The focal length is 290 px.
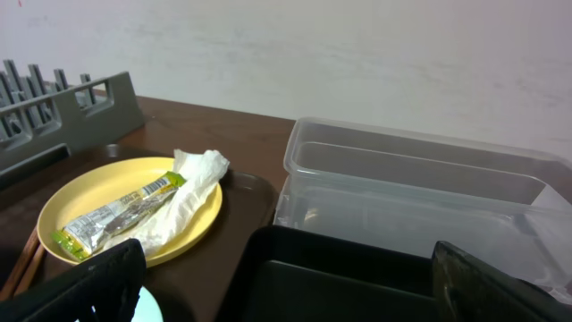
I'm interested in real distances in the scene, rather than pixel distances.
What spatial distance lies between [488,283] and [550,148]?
0.68 meters

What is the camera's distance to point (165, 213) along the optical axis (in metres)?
0.31

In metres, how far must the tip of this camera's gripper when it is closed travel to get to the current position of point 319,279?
0.21

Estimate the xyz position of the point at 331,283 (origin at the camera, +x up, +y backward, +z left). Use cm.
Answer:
(-12.1, -28.2, -4.7)

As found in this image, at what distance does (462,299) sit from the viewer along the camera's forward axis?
80 mm

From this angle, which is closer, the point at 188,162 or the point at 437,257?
the point at 437,257

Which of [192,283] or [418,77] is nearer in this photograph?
[192,283]

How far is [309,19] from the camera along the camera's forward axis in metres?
0.53

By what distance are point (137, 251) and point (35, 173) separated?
38.1 centimetres

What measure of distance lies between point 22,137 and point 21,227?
116 mm

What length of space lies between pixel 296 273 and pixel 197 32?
49.7 centimetres

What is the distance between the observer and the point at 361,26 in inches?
20.35

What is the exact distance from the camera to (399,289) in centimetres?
28.2

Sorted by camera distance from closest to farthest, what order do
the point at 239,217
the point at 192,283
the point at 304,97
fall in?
the point at 192,283 → the point at 239,217 → the point at 304,97

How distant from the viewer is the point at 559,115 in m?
0.53

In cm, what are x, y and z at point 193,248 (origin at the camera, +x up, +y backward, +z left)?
(-9.3, -30.3, 9.4)

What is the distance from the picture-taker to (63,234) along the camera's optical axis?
27.5cm

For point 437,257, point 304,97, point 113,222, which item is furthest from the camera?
point 304,97

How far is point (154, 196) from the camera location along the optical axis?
0.33 m

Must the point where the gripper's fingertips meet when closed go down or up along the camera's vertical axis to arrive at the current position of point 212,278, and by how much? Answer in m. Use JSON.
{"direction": "down", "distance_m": 0.078}

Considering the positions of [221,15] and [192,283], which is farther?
[221,15]

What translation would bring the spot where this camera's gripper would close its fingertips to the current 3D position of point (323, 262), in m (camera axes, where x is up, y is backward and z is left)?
(-0.068, -0.194, -0.041)

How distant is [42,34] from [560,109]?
3.482 ft

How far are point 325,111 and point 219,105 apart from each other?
0.23 m

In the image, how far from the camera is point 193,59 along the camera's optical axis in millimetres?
602

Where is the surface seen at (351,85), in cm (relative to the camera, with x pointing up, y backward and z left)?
(14.6, -57.0, -13.5)

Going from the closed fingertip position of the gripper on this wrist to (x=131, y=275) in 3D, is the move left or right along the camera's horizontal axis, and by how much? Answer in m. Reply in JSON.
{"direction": "left", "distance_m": 0.046}
